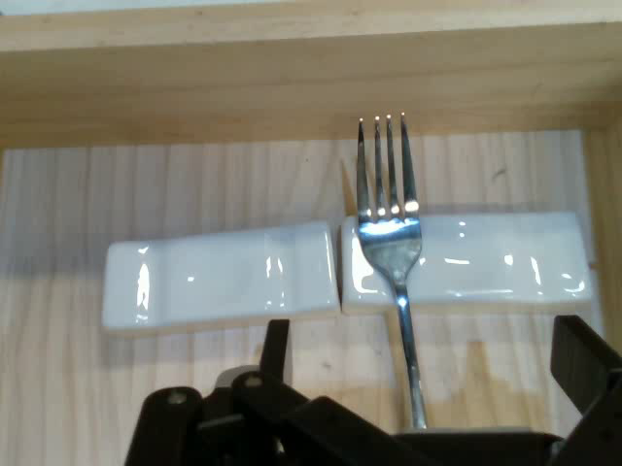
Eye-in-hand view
point (x=18, y=392) camera range (m) = 0.274
point (x=133, y=72) vs point (x=129, y=192) closest = point (x=133, y=72)
fork handle position in the image = (x=410, y=360)
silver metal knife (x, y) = not in view
